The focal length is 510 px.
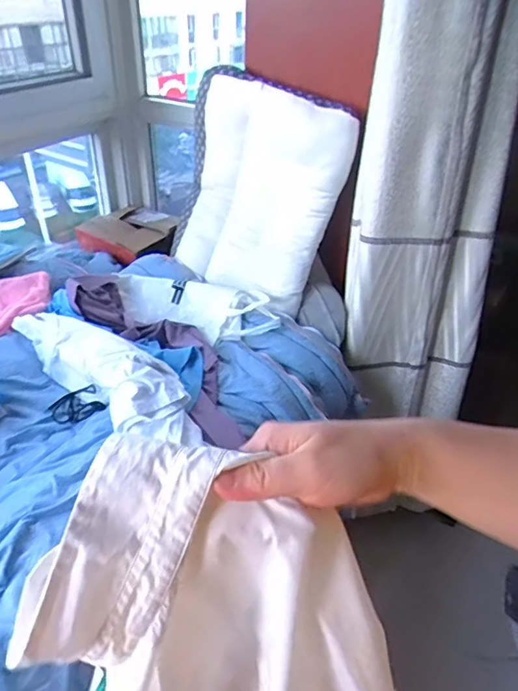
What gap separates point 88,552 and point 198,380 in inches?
31.74

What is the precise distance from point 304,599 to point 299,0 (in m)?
1.198

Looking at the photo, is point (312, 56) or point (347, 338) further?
point (347, 338)

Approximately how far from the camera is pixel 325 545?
1.015 feet

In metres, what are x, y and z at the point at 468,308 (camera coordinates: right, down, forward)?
(0.524, -0.092, 1.284)

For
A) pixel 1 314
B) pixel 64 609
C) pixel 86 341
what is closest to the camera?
pixel 64 609

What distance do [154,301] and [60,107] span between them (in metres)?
0.693

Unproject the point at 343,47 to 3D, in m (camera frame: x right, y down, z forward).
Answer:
(0.180, -0.632, 1.085)

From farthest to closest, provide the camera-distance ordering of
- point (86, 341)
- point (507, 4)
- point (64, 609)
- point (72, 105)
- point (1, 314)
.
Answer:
1. point (72, 105)
2. point (1, 314)
3. point (86, 341)
4. point (507, 4)
5. point (64, 609)

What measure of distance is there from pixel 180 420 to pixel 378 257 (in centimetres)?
57.9

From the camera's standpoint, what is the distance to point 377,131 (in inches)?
42.34

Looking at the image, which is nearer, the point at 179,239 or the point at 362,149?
the point at 362,149

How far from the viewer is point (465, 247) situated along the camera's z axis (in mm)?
1185

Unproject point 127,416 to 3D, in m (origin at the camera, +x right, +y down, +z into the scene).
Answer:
(-0.241, 0.131, 0.943)

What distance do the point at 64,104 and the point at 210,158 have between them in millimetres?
527

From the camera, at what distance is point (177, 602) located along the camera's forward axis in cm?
30.5

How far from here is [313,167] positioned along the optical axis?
1.214 m

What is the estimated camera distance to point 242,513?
11.72 inches

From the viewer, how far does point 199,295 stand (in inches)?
50.03

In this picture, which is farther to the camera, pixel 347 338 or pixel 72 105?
pixel 72 105

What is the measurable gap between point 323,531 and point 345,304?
1.059 meters

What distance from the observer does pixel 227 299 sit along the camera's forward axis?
1.259 metres

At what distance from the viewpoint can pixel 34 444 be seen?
97.5 cm
